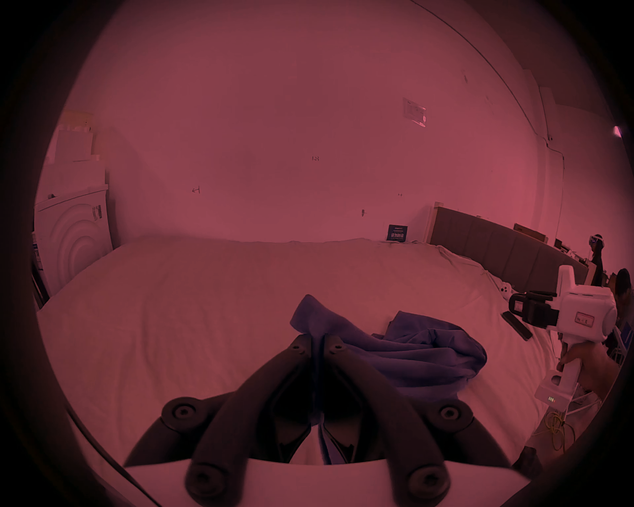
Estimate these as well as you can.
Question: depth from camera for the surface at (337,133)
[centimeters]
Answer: 91.0

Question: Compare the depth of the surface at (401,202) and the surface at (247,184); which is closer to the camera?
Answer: surface at (247,184)

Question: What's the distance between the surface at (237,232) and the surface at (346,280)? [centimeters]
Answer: 67.4

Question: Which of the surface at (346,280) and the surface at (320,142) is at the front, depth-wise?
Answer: surface at (346,280)

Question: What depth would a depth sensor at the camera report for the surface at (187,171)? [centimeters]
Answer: 77.5

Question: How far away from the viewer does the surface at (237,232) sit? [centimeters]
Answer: 97.1

